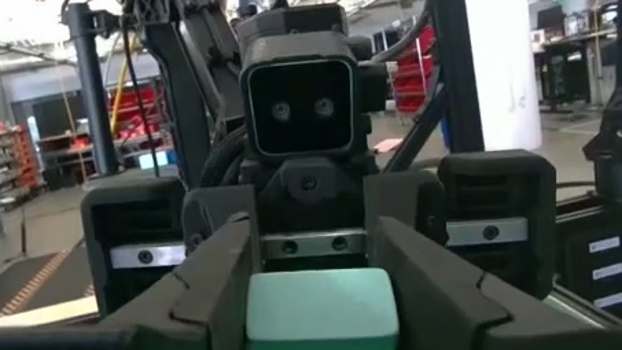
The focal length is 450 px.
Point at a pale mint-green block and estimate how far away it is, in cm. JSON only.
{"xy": [320, 312], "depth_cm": 8.7}
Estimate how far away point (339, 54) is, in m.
0.177
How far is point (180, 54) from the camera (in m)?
0.405
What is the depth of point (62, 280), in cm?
317.4
